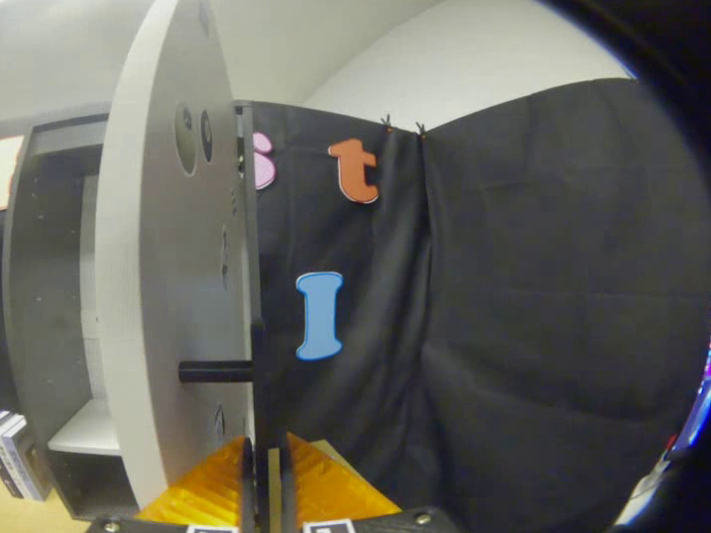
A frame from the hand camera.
depth from camera for the tall grey cabinet seen at (46, 309)
[mm] No need to be exact. Number only.
Answer: 335
depth from camera for the black cloth wall seen at (513, 318)
[mm] No need to be exact. Number only.
Answer: 732
depth from camera for the pale white shelf seen at (86, 433)
[mm] No need to be exact. Number only.
Answer: 305
depth from camera for pixel (17, 257)
[mm] No need to be exact. Number only.
Answer: 261
depth from camera for pixel (52, 432)
[mm] No need to be exact. Number only.
Answer: 265
depth from camera for pixel (404, 476)
[mm] No need to be exact. Number only.
Answer: 880
Would you say pixel (318, 259) sits under 600 mm away from the camera? Write 1 for yes and 0 for no.
Answer: 0
